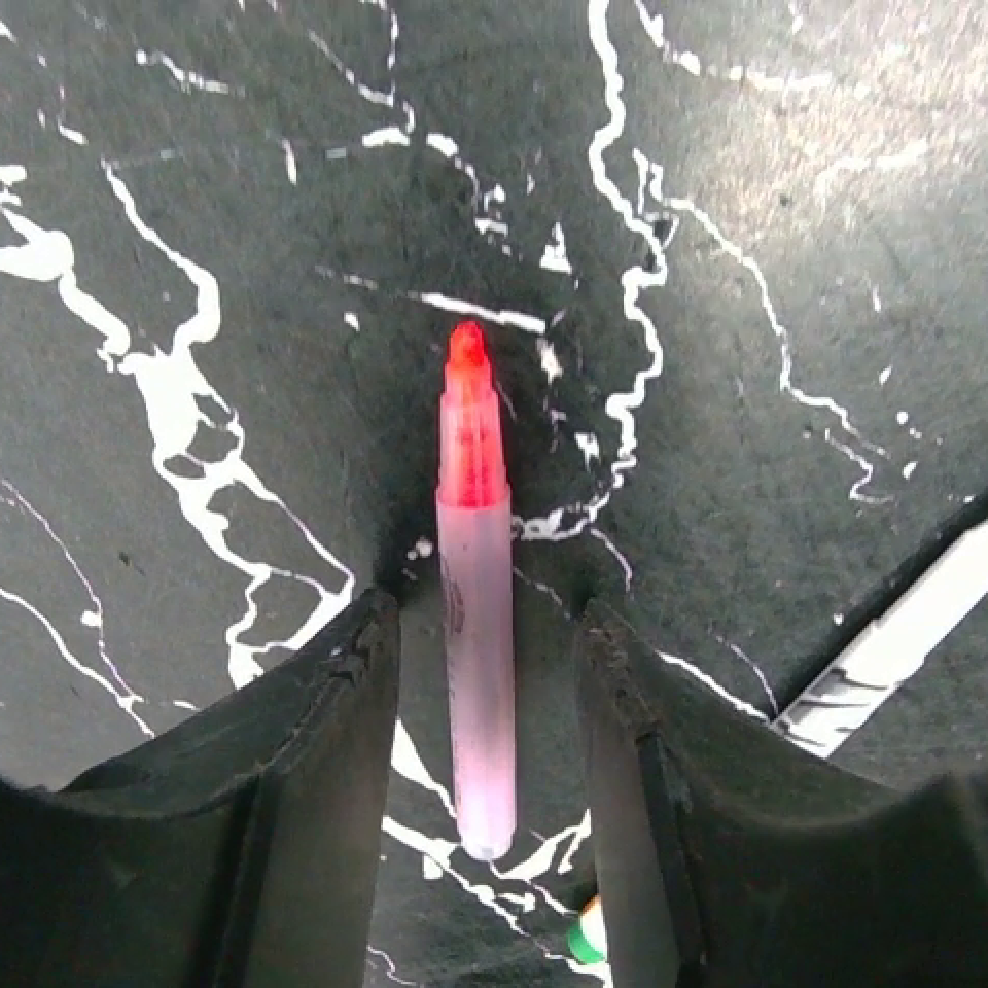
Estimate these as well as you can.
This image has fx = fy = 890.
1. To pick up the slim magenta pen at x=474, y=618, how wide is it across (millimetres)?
Best guess: 11 millimetres.
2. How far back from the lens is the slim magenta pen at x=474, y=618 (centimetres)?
Close to 13.7 centimetres.
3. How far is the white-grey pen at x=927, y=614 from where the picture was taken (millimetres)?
Roughly 140 millimetres.
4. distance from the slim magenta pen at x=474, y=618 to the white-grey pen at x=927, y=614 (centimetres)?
7.1 centimetres or so.
